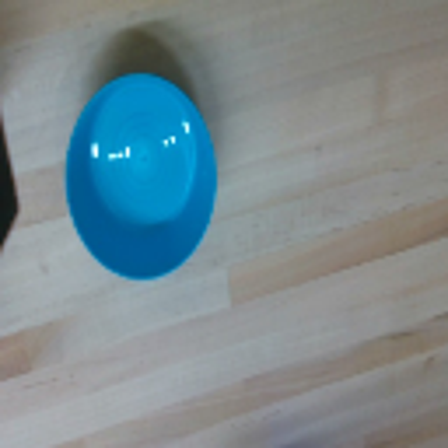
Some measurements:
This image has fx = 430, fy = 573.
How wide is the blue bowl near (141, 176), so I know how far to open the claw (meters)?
Looks like 0.118 m.
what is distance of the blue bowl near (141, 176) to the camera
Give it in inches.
Around 14.9 in.
